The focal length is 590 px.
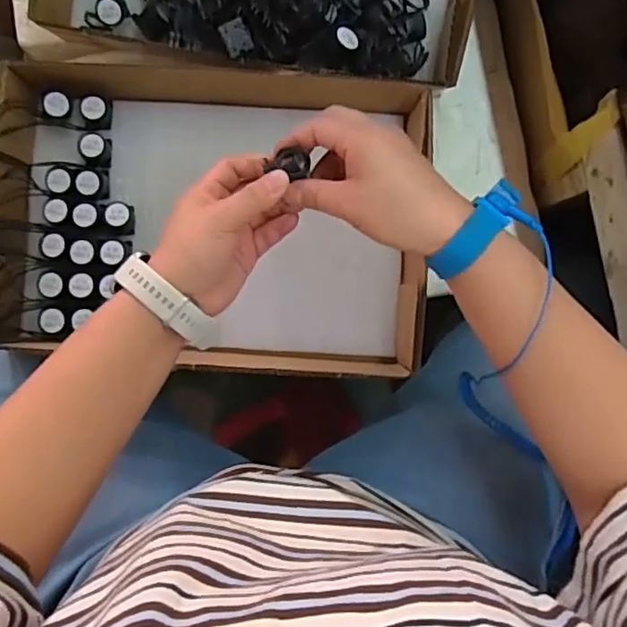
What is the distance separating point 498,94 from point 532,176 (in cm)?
8.4

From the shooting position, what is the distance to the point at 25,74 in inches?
18.53

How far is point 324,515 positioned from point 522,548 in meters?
0.192

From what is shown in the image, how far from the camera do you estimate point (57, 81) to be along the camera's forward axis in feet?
1.596

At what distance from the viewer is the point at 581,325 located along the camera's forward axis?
0.361 metres

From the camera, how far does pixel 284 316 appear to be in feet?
1.773

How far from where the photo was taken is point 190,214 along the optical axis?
37.9 centimetres

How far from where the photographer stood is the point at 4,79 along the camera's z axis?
0.465 m

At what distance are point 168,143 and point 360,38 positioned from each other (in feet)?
0.627

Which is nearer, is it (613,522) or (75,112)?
(613,522)

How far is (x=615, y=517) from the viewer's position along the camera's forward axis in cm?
34.3

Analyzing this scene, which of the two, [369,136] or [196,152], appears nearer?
[369,136]

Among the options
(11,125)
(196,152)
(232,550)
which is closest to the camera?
(232,550)

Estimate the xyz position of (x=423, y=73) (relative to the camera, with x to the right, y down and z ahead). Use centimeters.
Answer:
(10.1, -22.2, 54.2)

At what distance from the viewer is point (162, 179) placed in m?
0.529

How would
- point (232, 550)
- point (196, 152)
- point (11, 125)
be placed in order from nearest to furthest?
point (232, 550) < point (11, 125) < point (196, 152)

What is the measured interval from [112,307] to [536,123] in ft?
1.327

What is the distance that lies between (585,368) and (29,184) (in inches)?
18.24

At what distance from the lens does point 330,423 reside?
2.162 feet

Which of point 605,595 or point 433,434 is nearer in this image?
point 605,595

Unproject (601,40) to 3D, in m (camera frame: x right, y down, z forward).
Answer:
(0.213, -0.203, 0.442)

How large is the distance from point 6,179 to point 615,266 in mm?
497

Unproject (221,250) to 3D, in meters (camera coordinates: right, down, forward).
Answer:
(-0.059, -0.040, 0.373)
